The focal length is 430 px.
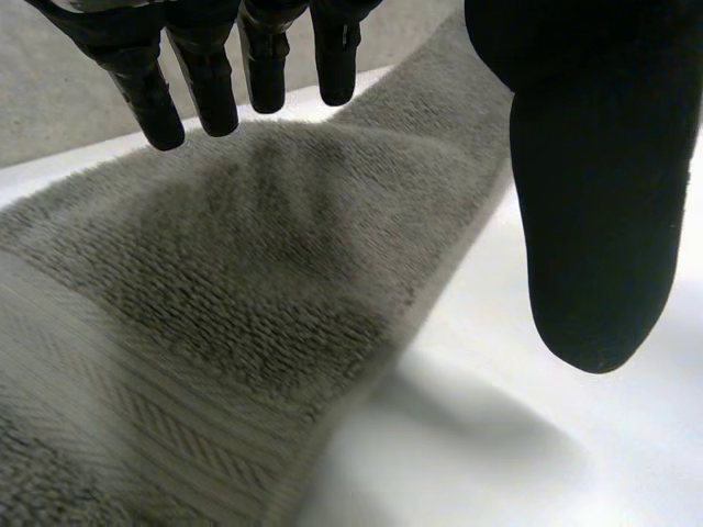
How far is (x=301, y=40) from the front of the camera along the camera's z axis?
2.467 ft

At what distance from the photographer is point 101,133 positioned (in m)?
0.627

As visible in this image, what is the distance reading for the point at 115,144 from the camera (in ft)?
2.022

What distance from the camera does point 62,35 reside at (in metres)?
0.565

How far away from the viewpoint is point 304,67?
77.3 cm

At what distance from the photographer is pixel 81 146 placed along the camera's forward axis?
61.7 cm

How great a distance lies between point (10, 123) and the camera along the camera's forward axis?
56.5cm
